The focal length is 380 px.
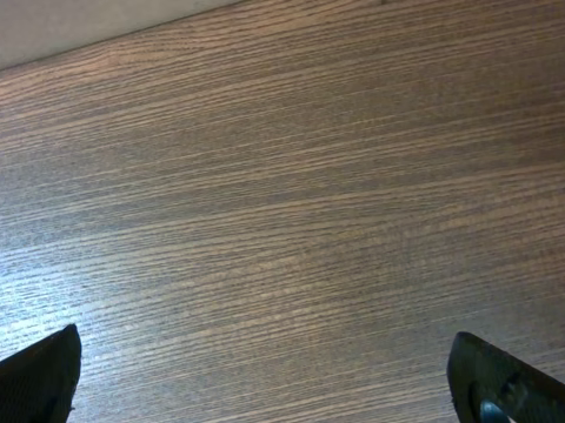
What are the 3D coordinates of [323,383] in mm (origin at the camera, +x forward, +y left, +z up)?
(192, -20, -86)

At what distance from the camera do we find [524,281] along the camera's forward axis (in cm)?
19.8

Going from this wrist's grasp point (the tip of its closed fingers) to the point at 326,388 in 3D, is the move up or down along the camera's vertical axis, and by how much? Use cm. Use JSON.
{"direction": "down", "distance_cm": 5.4}

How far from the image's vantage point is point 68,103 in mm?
208

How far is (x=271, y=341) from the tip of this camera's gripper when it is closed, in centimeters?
10.4

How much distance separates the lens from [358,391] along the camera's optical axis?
19.1 centimetres

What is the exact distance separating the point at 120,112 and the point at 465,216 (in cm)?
19.4

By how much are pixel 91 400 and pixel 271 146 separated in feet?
0.53

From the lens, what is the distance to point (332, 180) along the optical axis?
0.20m

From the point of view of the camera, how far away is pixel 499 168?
0.20 metres

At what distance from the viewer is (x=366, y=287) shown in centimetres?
19.7

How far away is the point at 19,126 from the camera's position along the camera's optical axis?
207 mm

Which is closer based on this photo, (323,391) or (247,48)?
(323,391)

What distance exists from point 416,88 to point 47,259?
0.718 feet

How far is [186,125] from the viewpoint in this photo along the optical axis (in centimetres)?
20.7

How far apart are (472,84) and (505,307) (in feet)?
0.39

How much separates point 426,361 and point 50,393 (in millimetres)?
170

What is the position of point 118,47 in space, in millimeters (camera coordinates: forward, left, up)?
(211, 93, 93)

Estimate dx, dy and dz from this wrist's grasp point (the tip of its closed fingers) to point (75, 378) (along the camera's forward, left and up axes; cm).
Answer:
(-0.3, 4.6, -0.7)

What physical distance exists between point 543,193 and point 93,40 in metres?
0.26

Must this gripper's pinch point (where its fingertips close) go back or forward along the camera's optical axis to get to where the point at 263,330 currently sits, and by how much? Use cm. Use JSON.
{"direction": "forward", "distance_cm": 10.0}

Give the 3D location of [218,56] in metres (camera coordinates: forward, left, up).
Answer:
(0.211, 0.036, 0.086)

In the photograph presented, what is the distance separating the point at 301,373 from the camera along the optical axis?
0.631ft
